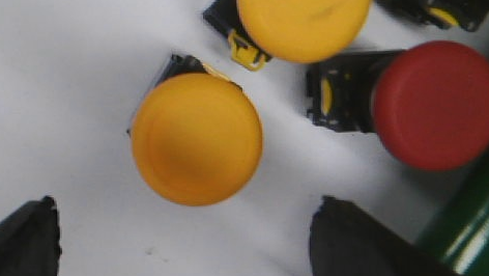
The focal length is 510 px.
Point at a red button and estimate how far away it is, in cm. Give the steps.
Pixel: (438, 93)
Edge pixels: (437, 42), (437, 169)
Size in pixels = 169 - 42 = 127 px
Physical size ~ 3.8 cm
Distance from the camera = focal length * physical size / size in pixels = 510 * 3.8 / 127 = 15.3 cm
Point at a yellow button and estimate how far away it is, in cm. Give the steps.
Pixel: (197, 129)
Edge pixels: (196, 74), (196, 204)
Size in pixels = 204 - 74 = 130 px
Physical size ~ 3.8 cm
Distance from the camera = focal length * physical size / size in pixels = 510 * 3.8 / 130 = 14.9 cm
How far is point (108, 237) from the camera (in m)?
0.224
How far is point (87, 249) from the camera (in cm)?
22.4
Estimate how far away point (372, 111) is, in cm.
15.4
